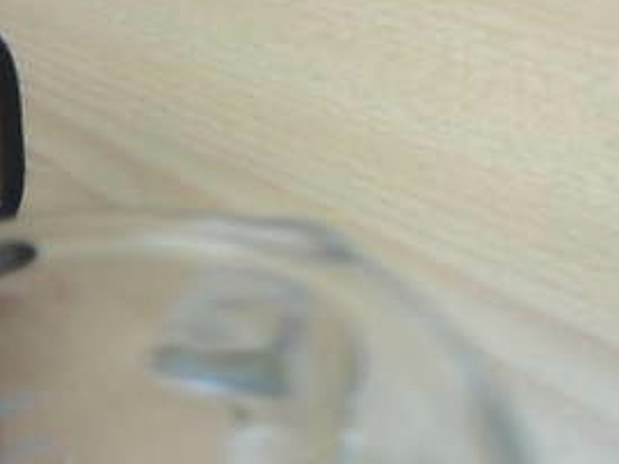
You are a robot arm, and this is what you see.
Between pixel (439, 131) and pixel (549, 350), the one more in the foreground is pixel (549, 350).
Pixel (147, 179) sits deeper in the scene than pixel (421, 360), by 3.7 centimeters.
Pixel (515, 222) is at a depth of 15.9 centimeters.
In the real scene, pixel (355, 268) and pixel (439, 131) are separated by 3.4 centimeters, point to point.
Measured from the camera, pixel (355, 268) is 15.7 centimeters away.
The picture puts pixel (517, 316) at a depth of 14.7 centimeters.
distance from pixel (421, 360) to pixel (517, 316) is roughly 1.5 centimeters
